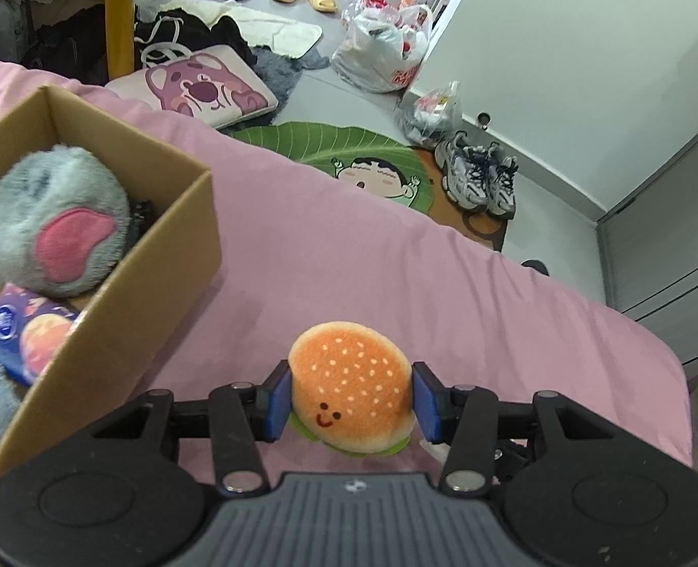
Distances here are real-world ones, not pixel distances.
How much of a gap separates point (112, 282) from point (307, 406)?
85 millimetres

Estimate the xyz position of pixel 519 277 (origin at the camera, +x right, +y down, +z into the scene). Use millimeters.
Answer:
(153, -5, 316)

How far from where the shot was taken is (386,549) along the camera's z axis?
45 millimetres

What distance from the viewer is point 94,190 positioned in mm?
162

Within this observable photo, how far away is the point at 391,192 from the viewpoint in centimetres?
94.7

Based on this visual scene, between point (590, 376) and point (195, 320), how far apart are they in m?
0.33

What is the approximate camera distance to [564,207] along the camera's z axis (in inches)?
48.63

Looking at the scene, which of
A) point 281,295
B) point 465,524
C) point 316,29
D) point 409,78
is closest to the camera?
point 465,524

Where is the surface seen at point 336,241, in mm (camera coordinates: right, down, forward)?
(-9, -30, 275)

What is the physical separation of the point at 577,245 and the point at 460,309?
1147 mm

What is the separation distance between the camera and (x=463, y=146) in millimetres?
1005

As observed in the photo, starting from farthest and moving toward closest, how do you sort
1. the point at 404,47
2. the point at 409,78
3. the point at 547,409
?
the point at 409,78 > the point at 404,47 > the point at 547,409

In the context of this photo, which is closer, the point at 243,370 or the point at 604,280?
the point at 243,370

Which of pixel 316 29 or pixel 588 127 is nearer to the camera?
pixel 588 127

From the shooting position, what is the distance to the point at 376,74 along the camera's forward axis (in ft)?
3.50

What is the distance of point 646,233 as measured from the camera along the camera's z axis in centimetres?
99.6

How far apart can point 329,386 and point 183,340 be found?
0.396ft

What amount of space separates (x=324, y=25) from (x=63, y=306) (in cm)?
151.9

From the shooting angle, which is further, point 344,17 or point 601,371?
point 344,17

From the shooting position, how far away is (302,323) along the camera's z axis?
0.24 m

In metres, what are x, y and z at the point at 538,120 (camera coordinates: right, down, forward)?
(0.618, -0.530, 1.046)

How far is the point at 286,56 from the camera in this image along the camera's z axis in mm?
1078

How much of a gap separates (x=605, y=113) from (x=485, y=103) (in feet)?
1.34
